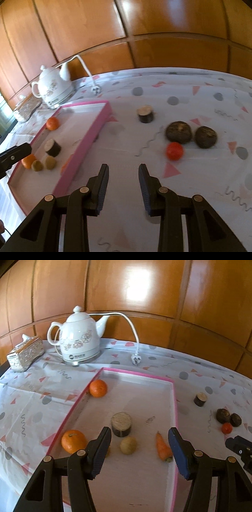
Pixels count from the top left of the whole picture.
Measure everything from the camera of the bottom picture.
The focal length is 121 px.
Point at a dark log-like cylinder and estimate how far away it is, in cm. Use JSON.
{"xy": [121, 424], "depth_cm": 18.7}
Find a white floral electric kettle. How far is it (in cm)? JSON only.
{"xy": [81, 338], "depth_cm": 30.6}
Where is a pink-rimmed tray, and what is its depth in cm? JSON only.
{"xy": [174, 401], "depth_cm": 23.8}
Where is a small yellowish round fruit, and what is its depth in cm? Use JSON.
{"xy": [128, 445], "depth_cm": 16.7}
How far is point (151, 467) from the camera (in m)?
0.165
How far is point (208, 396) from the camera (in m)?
0.326
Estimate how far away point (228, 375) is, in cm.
45.2
